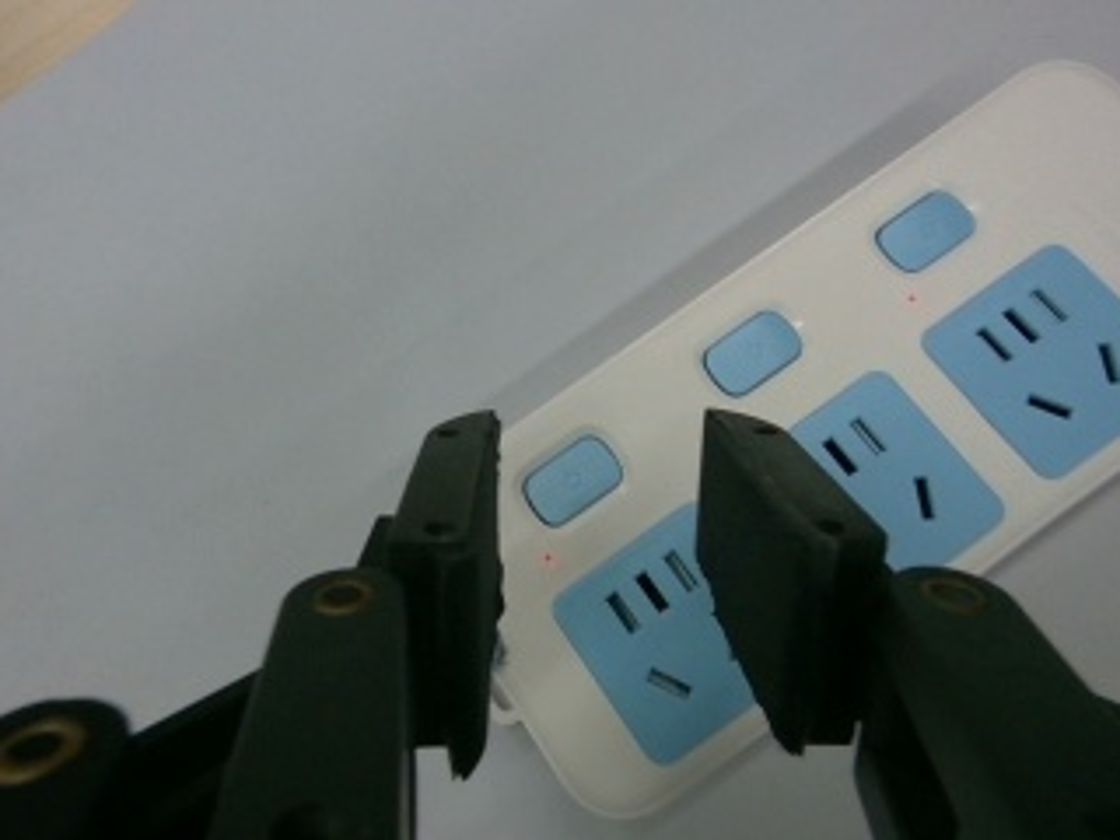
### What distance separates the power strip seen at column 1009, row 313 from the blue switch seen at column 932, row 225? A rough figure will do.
approximately 1 in

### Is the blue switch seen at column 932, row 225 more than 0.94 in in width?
nope

